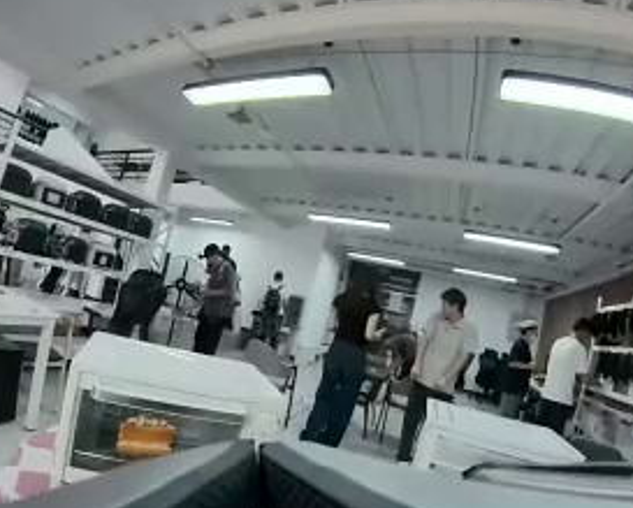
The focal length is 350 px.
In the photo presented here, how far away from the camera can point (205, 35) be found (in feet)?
7.121

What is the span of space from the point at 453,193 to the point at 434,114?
157.5cm

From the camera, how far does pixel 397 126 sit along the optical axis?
3168 millimetres

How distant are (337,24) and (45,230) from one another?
8.685 feet

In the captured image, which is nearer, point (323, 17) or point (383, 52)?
point (323, 17)

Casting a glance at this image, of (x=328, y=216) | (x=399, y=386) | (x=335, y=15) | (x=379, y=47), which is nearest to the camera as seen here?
(x=335, y=15)

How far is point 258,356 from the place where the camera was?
115.20 inches

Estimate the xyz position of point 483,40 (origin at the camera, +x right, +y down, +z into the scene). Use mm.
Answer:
(1054, -1302, 1930)

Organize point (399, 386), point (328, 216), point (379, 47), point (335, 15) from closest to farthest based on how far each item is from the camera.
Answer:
1. point (335, 15)
2. point (379, 47)
3. point (399, 386)
4. point (328, 216)

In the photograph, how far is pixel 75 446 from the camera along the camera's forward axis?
492 mm

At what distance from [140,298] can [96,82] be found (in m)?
2.029

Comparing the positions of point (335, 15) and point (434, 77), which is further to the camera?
point (434, 77)

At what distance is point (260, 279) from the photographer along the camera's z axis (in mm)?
5193

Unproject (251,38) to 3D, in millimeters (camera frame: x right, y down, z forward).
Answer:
(-374, -1386, 2019)

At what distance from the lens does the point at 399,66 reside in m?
2.357

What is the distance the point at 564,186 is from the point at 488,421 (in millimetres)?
2539

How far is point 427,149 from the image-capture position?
11.339 ft

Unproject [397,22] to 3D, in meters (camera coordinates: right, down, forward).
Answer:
(0.466, -1.240, 1.711)

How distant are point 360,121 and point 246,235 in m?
2.732

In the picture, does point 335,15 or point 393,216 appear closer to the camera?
point 335,15

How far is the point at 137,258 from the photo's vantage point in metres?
3.615

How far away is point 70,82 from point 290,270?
366.0 centimetres

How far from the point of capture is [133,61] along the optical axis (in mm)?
2429
